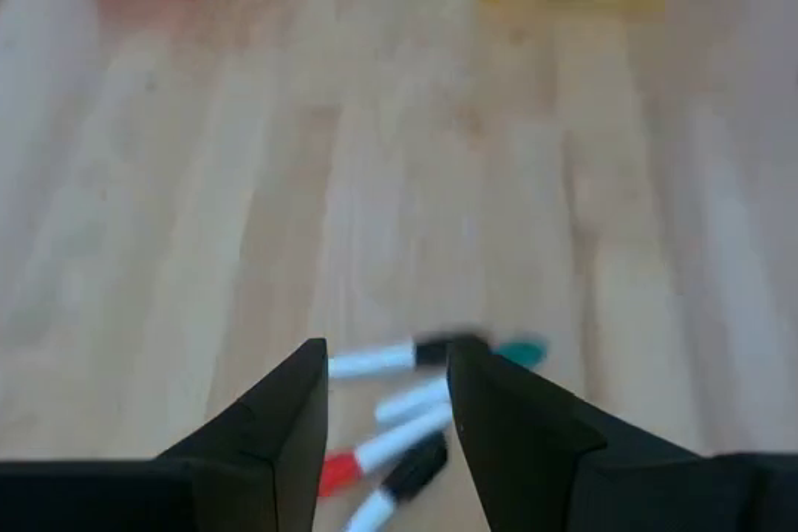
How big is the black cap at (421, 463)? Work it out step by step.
Physical span ≈ 3.6 cm
Edge pixels: (390, 495), (445, 440)
Apparent span = √((445 - 390)² + (495 - 440)²) = 78 px
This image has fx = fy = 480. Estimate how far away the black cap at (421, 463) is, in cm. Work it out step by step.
Distance from the camera = focal length × physical span / apparent span = 480 × 3.6 / 78 = 22.2 cm
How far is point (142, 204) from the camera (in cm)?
30.8
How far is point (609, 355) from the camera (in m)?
0.23
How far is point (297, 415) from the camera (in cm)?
7.0
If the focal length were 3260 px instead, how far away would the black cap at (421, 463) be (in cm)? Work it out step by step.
Distance from the camera = focal length × physical span / apparent span = 3260 × 3.6 / 78 = 150.5 cm
